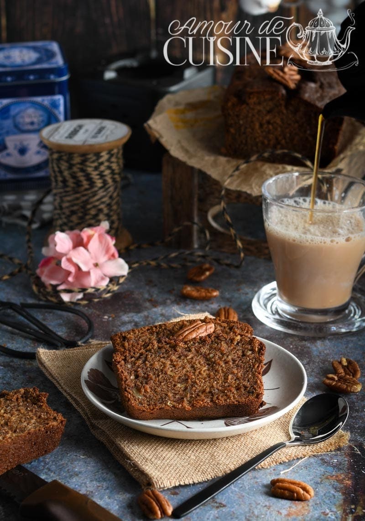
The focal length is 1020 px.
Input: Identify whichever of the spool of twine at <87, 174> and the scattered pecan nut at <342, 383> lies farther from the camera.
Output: The spool of twine.
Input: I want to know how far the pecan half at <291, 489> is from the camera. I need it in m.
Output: About 0.693 m.
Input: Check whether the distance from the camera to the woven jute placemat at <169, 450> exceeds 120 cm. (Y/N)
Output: N.
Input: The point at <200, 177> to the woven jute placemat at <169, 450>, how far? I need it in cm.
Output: About 39.7 cm.
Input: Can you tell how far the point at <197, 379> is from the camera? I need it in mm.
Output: About 751 mm.
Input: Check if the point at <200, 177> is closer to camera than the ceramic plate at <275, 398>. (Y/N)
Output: N.
